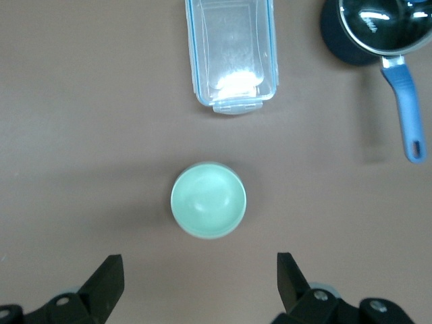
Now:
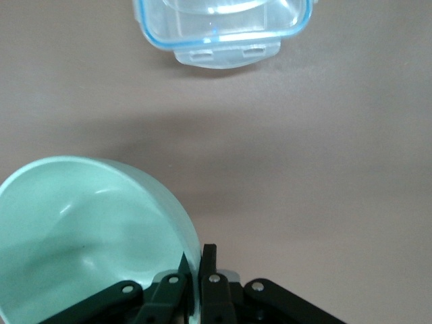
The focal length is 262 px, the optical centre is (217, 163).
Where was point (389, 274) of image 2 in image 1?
[336, 234]
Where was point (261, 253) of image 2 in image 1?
[257, 223]
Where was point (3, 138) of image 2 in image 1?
[101, 154]
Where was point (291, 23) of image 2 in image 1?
[268, 93]
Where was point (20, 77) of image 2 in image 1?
[117, 118]
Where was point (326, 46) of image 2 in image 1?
[287, 101]
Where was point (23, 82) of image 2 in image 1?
[118, 121]
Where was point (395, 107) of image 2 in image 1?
[327, 133]
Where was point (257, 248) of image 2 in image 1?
[254, 219]
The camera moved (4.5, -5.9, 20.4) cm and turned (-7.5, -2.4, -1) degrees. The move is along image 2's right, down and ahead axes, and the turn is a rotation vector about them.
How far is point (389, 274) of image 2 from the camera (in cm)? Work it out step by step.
Match in image 1: (336, 234)
Lens distortion: small
With the camera's turn undone = (336, 234) rotated by (7.5, 2.4, 1) degrees = (345, 201)
Disparity in y = 201 - 274 = -73 px
Pixels from centre = 201 - 163 = 38 px
Depth = (focal length * move down - pixels from centre * move ahead) / disparity = (262 * (-5.9) - 38 * 20.4) / (-73) = (-1545.8 - 775.2) / (-73) = -2321 / (-73) = 31.8 cm
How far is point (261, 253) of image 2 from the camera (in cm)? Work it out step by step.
Match in image 1: (257, 223)
Lens distortion: small
With the camera's turn undone = (257, 223) rotated by (7.5, 2.4, 1) degrees = (267, 189)
Disparity in y = 189 - 253 = -64 px
Pixels from centre = 189 - 163 = 26 px
Depth = (focal length * move down - pixels from centre * move ahead) / disparity = (262 * (-5.9) - 26 * 20.4) / (-64) = (-1545.8 - 530.4) / (-64) = -2076.2 / (-64) = 32.4 cm
